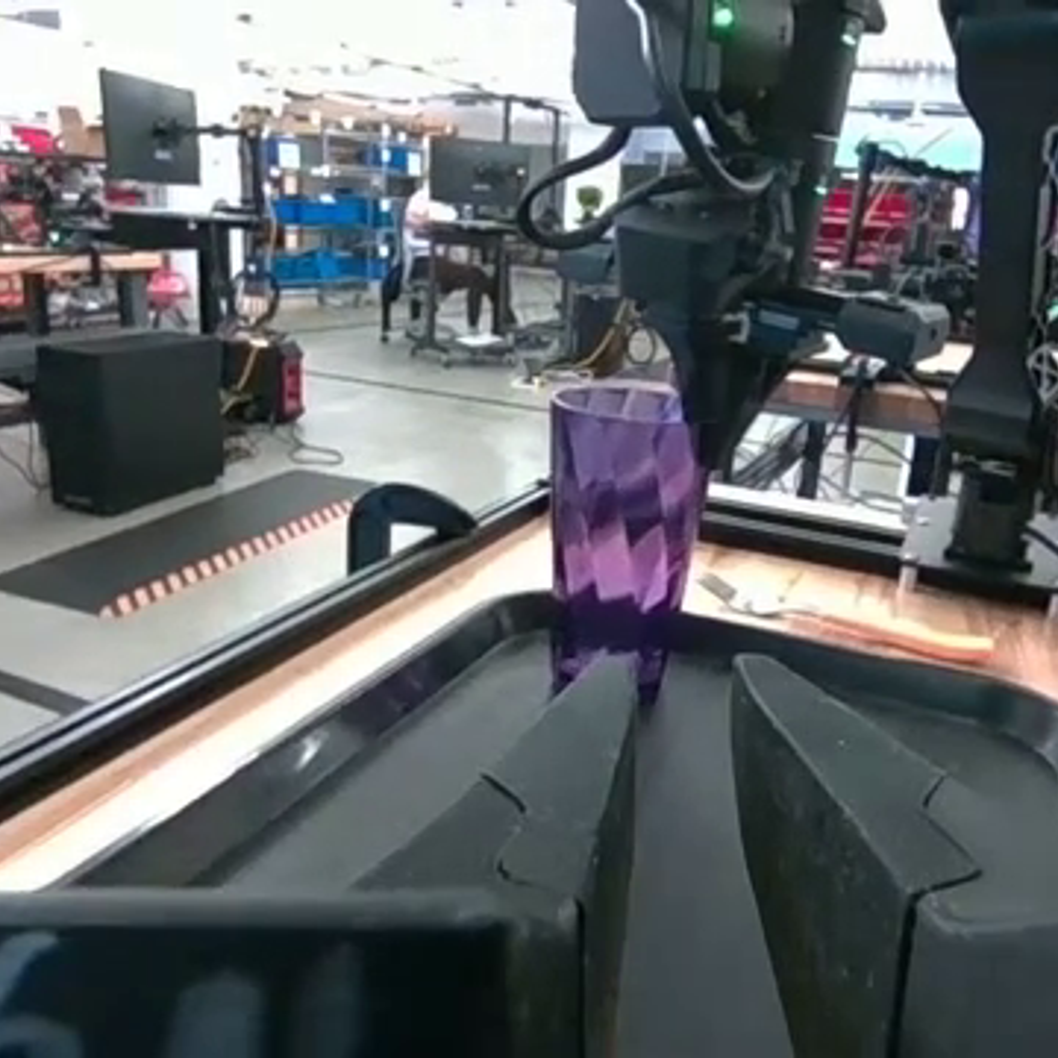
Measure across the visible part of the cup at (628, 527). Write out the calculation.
Physical size ≈ 14.4 cm
Endpoints: (628, 383), (628, 653)
Size in the image = 653 − 383 = 270 px
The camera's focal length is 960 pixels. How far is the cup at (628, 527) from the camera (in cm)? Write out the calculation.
Distance = focal length × physical size ÷ size in the image = 960 × 14.4 ÷ 270 = 51.2 cm
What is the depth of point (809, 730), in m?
0.085
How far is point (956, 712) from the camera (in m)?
0.531
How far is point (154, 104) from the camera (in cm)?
382.5
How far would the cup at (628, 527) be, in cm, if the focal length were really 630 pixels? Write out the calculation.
Distance = focal length × physical size ÷ size in the image = 630 × 14.4 ÷ 270 = 33.6 cm
